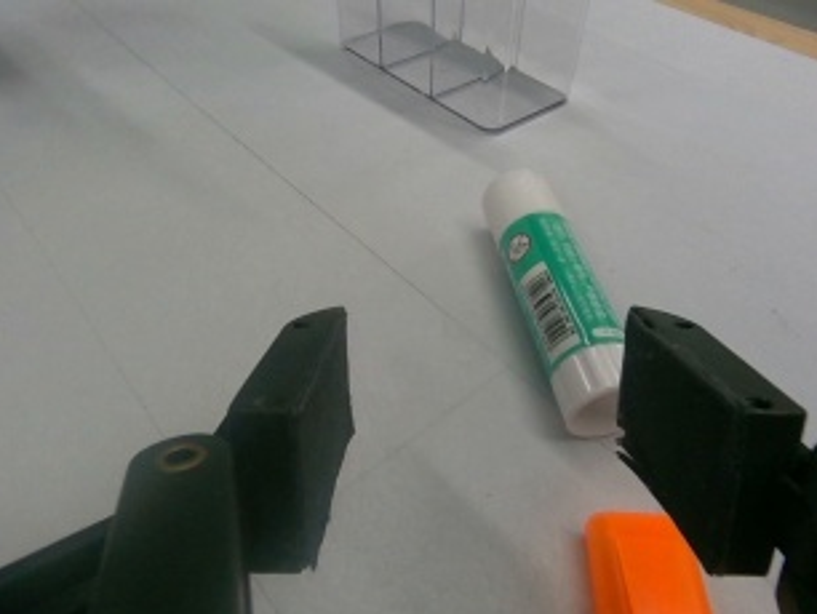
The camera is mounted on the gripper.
| true width of the glue stick (millimeters) | 23 |
| the glue stick depth (from camera) (millimeters) | 166 |
| depth at the orange marker (millimeters) | 124 |
